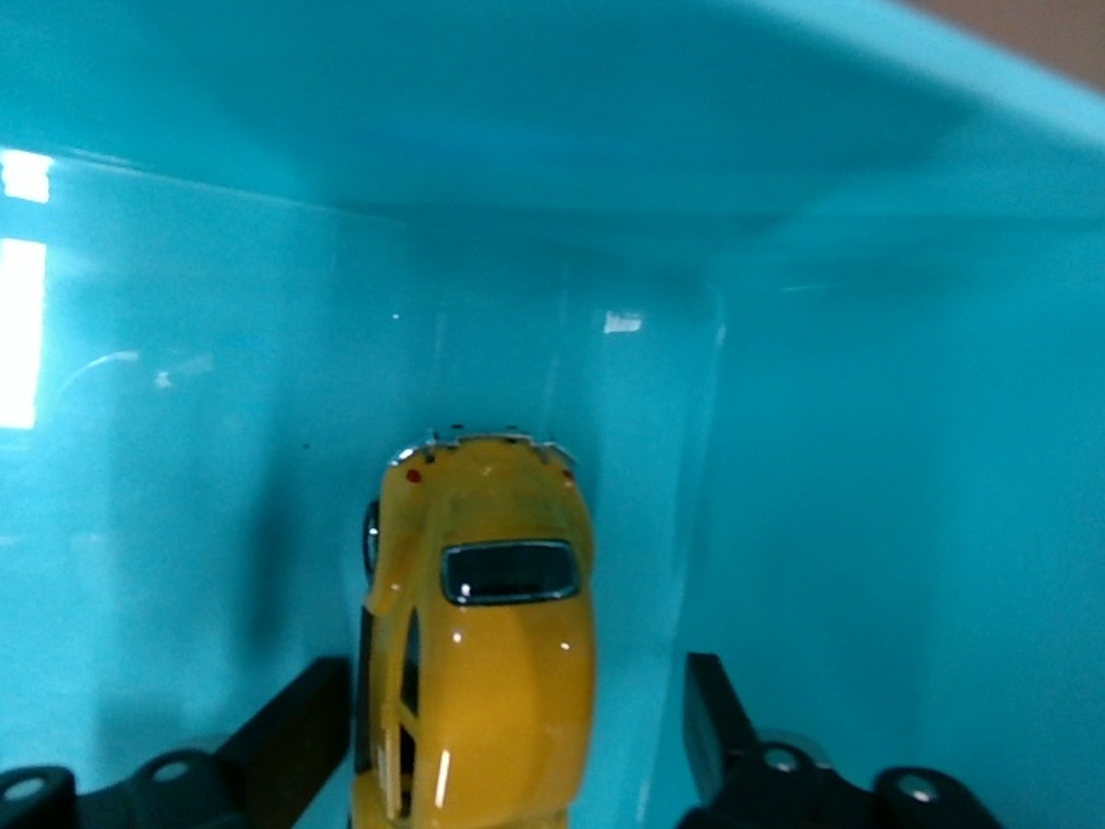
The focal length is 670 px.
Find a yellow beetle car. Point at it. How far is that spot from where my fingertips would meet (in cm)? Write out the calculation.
Where the fingertips would meet: at (515, 675), depth ≈ 16.4 cm
Yellow beetle car: at (475, 631), depth ≈ 10.7 cm
Ahead = object depth − fingertip depth = 10.7 − 16.4 = -5.7 cm
Right of the fingertips ≈ -0.3 cm
Down from the fingertips ≈ -2.9 cm
Distance = √(ahead² + right² + down²) = √((-5.7)² + (-0.3)² + (-2.9)²) = 6.4 cm
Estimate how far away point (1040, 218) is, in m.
0.090
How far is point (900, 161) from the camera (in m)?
0.078
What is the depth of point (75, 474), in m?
0.120
